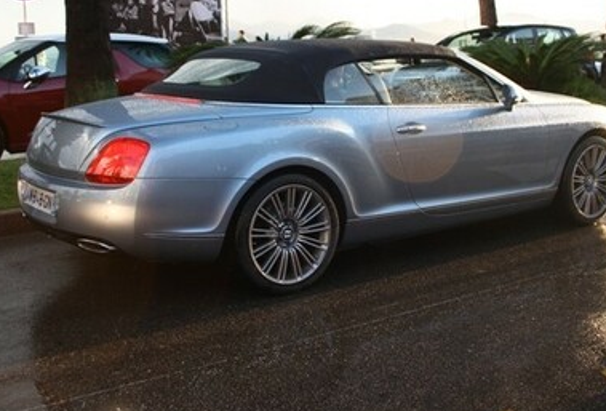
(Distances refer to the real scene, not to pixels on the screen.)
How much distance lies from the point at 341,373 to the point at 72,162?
1.95m

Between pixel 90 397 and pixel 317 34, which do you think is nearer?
pixel 90 397

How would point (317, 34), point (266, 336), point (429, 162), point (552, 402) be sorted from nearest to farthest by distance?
point (552, 402) < point (266, 336) < point (429, 162) < point (317, 34)

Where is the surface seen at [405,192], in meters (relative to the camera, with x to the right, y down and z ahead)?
(0.64, -0.08, 5.22)

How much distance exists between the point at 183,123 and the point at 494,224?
9.91 ft

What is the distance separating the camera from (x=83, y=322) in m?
4.45

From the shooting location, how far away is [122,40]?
10955 millimetres

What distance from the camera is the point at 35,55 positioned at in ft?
33.5

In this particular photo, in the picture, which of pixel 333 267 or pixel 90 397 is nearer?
pixel 90 397

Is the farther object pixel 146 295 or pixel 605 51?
pixel 605 51

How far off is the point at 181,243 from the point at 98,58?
4.84 m

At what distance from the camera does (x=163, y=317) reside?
449 cm

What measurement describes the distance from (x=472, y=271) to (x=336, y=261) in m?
0.89

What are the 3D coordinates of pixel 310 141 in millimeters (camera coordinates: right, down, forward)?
(46, -368, 4761)

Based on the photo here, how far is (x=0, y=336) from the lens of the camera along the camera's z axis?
428cm

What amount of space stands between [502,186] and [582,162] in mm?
940

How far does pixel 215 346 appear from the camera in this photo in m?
4.07

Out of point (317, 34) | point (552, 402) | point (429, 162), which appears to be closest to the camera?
point (552, 402)

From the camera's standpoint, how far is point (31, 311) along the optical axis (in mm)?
4667

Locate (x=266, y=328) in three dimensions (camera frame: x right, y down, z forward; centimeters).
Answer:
(-19, 63, 431)

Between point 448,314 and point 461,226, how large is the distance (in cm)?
156

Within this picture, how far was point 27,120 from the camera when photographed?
9.98 m

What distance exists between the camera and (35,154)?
4978mm
